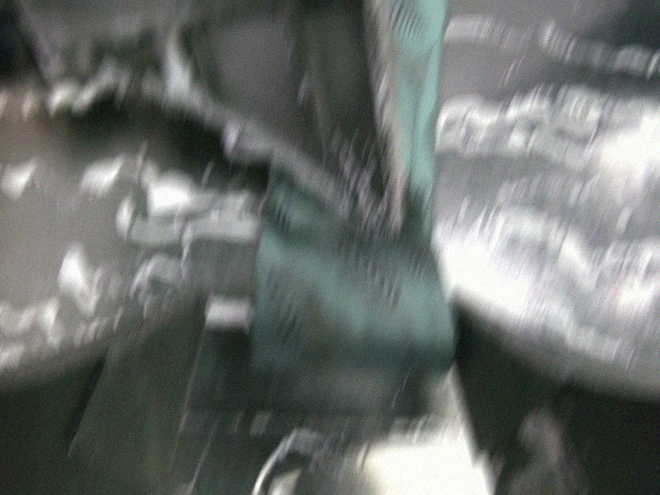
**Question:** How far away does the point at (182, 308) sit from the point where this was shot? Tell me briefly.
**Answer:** 12.4 centimeters or so.

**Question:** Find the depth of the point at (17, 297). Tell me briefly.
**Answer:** 15.8 centimeters or so.

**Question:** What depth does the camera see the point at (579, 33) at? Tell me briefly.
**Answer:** That's 19.3 centimeters.

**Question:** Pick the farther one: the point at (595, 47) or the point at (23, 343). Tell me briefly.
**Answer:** That's the point at (595, 47).

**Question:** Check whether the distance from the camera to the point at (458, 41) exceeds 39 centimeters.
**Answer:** no

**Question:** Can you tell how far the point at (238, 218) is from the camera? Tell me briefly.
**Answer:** 16.9 centimeters or so.

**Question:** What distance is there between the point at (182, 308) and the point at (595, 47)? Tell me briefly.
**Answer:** Straight line: 22.0 centimeters.

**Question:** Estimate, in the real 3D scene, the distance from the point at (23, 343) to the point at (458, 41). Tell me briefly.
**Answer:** Roughly 22.8 centimeters in a straight line.

